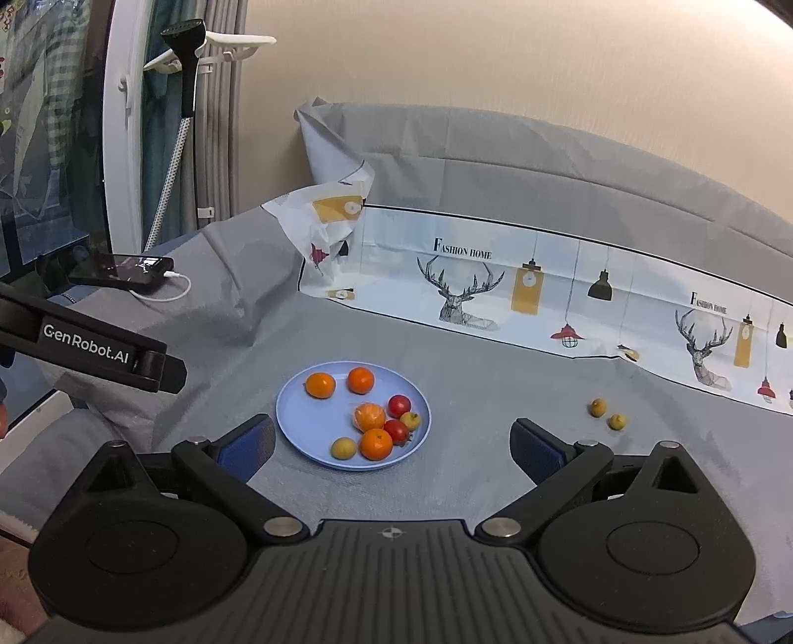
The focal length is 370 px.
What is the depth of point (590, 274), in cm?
70.4
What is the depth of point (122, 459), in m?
0.07
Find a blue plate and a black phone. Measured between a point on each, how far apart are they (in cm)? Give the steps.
Blue plate: pixel (312, 423), depth ≈ 44.8 cm
Black phone: pixel (114, 271), depth ≈ 38.3 cm
Gap across the image ≈ 33.1 cm
Depth gap = 44.8 - 38.3 = 6.5 cm
Distance = √(gap across the image² + depth gap²) = √(33.1² + 6.5²) = 33.7 cm
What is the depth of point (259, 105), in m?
0.94
